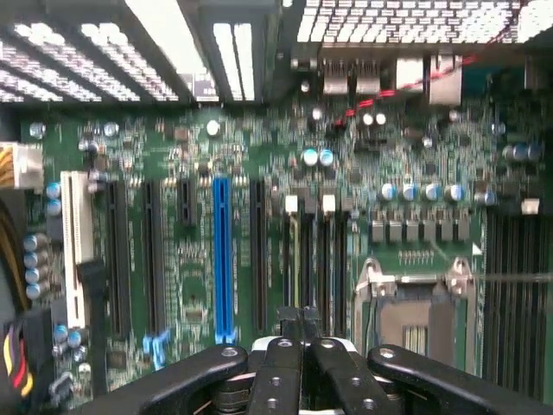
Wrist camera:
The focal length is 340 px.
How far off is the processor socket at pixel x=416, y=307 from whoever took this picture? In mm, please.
I'd estimate 207mm.
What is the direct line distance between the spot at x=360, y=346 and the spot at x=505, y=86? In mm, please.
Estimated: 175mm.
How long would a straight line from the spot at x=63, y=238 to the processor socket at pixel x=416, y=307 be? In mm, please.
They're about 212mm apart.
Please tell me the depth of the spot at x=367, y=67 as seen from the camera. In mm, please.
It's 183mm away.
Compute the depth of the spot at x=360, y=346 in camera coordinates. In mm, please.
Roughly 208mm.
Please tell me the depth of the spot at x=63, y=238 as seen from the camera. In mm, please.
It's about 193mm away.
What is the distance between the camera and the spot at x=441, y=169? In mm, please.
The depth is 205mm.
